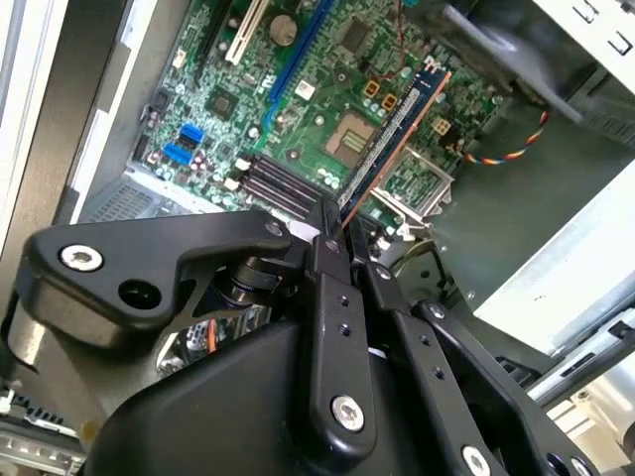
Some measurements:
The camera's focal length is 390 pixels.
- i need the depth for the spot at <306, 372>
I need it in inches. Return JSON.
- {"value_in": 2.8}
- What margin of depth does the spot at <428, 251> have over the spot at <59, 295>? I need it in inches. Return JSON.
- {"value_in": 13.7}
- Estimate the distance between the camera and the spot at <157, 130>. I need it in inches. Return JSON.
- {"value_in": 13.1}
